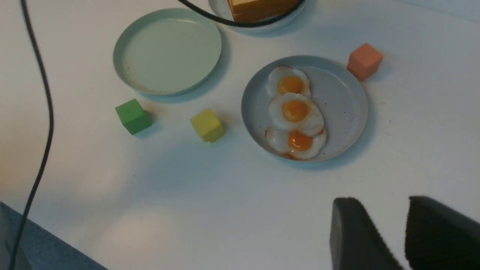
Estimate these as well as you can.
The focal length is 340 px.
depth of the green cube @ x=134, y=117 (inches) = 20.2
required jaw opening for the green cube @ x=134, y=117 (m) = 0.038
